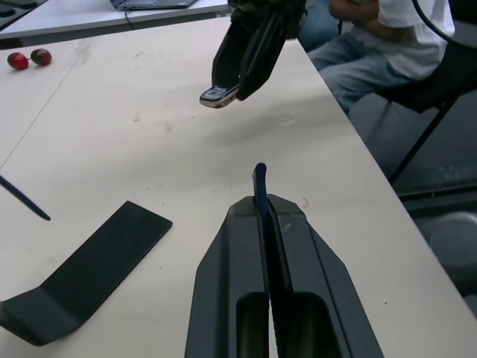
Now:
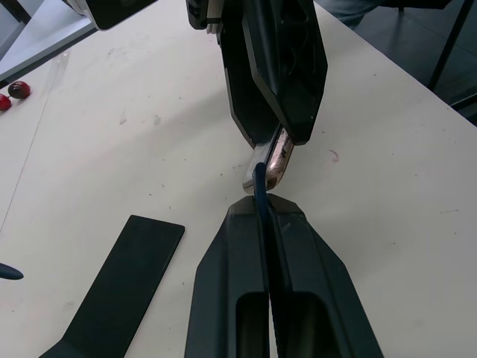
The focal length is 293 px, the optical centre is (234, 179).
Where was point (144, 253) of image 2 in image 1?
[133, 235]
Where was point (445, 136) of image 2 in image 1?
[385, 213]
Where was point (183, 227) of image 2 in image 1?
[171, 223]
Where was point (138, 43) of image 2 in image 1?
[165, 56]
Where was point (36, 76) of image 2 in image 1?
[60, 49]
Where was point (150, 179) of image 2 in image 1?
[151, 176]
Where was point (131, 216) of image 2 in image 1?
[127, 201]
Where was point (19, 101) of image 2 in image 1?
[37, 66]
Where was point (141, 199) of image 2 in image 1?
[139, 190]
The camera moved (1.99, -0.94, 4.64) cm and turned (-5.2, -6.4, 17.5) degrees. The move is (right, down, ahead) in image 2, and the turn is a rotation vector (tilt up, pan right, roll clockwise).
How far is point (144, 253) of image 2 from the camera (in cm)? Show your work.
In image 1: (133, 235)
Lens distortion: small
With the camera's turn undone = (133, 235) rotated by (5.2, 6.4, -17.5) degrees = (186, 229)
Disparity in x = 186 − 144 = 42 px
Pixels from centre = 186 − 234 = -48 px
Depth = (focal length × move right − pixels from centre × move ahead) / disparity = (293 × 1.99 − (-48) × 4.64) / 42 = (583.07 − (-222.72)) / 42 = 805.79 / 42 = 19.2 cm
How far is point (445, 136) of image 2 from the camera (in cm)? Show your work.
In image 1: (385, 213)
Lens distortion: too large to triangulate
Estimated depth ≈ 16.8 cm
